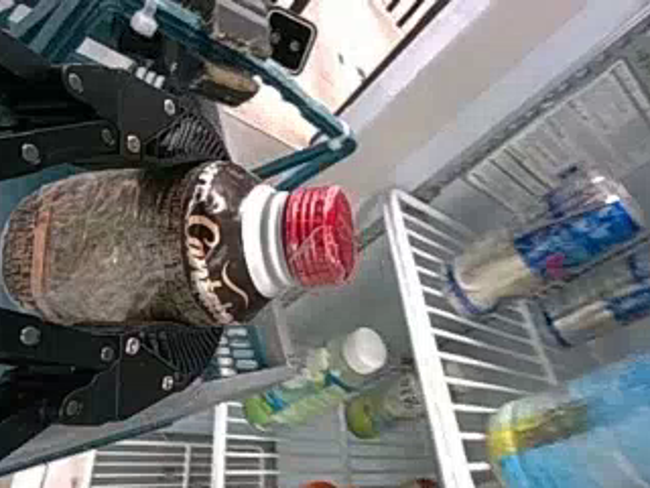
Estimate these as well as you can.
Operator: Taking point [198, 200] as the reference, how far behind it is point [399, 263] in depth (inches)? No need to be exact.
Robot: 7
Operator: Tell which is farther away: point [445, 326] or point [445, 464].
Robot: point [445, 326]
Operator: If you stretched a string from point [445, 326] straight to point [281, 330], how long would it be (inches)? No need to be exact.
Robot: 5
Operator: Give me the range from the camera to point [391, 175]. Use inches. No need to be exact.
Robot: 14
